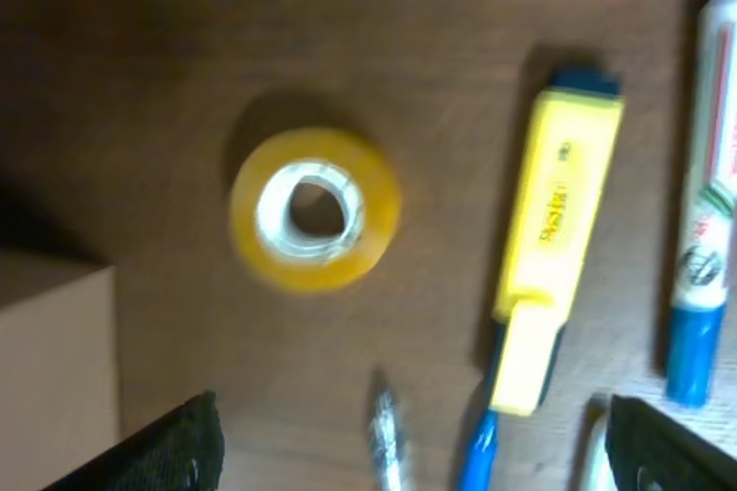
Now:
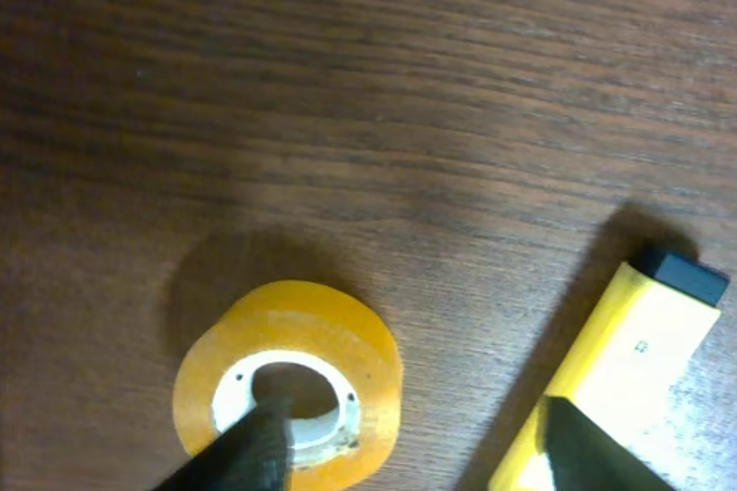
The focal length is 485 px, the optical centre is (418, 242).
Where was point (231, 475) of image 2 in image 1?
on the gripper
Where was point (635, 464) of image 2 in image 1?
on the gripper
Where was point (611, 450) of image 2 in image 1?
on the gripper
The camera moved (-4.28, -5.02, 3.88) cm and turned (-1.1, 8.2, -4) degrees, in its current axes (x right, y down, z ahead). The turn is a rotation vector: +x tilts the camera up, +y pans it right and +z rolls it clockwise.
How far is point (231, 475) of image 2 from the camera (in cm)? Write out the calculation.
Match in image 1: it moves with the camera, so can't triangulate
Estimated depth ~ 6.5 cm
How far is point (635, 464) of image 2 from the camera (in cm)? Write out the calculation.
Match in image 1: it moves with the camera, so can't triangulate
Estimated depth ~ 6.6 cm
